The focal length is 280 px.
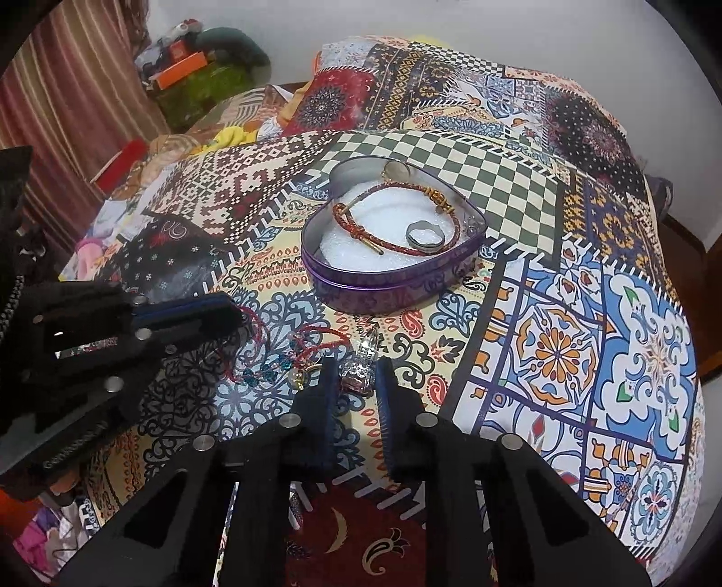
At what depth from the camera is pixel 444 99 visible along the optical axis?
36.6 cm

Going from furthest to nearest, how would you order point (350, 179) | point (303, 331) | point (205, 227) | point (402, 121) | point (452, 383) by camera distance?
point (402, 121) > point (205, 227) > point (350, 179) > point (303, 331) > point (452, 383)

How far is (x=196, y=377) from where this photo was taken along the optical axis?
0.127 m

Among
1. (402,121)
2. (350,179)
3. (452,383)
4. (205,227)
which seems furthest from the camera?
(402,121)

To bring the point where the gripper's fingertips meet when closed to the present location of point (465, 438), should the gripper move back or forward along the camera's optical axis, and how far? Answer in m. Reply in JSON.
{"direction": "back", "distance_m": 0.059}

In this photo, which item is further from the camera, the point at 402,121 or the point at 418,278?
the point at 402,121

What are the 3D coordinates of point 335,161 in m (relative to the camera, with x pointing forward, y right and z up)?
(0.214, -0.013, 0.114)

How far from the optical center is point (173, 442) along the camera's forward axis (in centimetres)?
10.4

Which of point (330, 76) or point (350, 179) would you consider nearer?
point (350, 179)

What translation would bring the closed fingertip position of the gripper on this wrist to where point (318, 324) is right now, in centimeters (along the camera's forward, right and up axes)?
(1.6, -1.9, 2.3)

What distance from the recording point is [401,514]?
0.082 meters

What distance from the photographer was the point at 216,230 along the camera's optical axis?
208 millimetres

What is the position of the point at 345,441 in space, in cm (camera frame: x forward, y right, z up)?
(10.4, -0.3, -5.9)

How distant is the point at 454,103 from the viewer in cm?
35.9

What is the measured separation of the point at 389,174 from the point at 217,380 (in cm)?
16.1

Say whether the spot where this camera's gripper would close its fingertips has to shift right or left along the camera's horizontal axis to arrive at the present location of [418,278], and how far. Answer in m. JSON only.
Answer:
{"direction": "right", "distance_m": 0.029}

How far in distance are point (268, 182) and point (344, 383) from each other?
196 millimetres

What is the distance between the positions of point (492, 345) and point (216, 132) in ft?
3.404

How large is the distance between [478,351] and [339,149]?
0.201 meters

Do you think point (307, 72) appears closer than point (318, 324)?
No

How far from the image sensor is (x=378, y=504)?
0.086 m

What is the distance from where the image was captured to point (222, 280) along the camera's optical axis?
179mm

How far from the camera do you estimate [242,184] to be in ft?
0.776

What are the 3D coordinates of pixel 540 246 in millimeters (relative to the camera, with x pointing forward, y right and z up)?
(160, 131, 36)

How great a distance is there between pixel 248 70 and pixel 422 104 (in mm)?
1456

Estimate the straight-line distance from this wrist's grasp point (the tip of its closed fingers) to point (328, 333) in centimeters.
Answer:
2.6

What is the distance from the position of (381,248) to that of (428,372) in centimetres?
6.7
